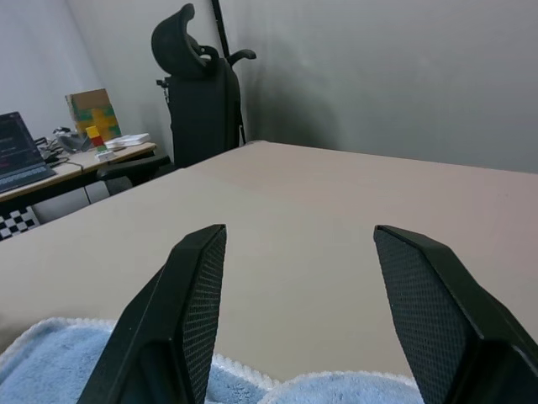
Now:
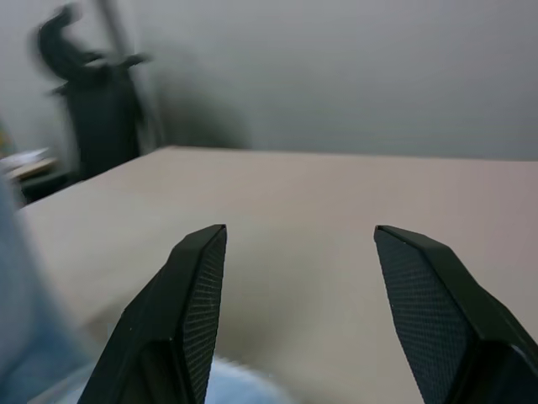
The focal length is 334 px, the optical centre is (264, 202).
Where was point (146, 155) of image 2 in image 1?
[240, 147]
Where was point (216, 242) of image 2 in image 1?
on the gripper
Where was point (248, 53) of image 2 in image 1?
[349, 51]
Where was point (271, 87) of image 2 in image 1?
[369, 88]
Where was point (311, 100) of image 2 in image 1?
[412, 103]
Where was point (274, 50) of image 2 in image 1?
[378, 48]
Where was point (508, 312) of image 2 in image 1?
on the gripper
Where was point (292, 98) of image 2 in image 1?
[392, 100]
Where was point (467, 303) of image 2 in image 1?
on the gripper
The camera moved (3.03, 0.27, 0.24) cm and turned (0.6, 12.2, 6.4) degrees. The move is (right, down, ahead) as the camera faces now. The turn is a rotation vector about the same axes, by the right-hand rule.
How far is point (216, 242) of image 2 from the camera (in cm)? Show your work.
In image 1: it moves with the camera, so can't triangulate
Depth ≈ 8.7 cm
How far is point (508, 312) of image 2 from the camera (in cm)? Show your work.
In image 1: it moves with the camera, so can't triangulate
Depth ≈ 6.2 cm
